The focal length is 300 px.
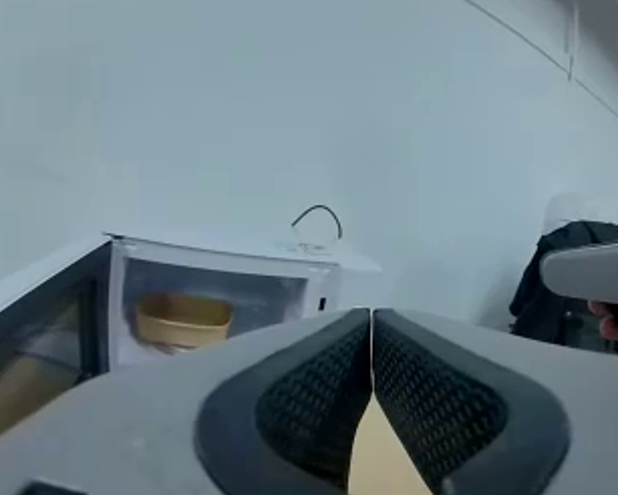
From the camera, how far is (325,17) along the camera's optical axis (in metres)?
0.848

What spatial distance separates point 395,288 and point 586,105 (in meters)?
1.930

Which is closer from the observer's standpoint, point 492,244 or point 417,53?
point 417,53

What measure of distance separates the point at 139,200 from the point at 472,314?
154.9 centimetres

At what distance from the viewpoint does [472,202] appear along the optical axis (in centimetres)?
127.1

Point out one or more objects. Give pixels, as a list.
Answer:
- container [184, 318]

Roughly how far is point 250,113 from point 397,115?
0.553 meters

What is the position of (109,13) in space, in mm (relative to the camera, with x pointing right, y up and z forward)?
(-627, 632, 660)

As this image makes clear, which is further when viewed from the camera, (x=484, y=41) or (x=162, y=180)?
(x=484, y=41)

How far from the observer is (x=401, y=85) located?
1.007m

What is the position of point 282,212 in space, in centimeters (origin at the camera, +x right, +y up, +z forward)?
(-8.7, 11.3, 100.9)

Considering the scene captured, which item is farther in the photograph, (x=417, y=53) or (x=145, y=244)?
(x=417, y=53)

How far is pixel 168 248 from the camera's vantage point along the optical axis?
1.351ft

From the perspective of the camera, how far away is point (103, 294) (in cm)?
38.6

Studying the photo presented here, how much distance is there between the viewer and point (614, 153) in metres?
1.730

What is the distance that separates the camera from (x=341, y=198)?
1.062m

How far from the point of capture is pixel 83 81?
708 mm

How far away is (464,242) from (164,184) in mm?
1245
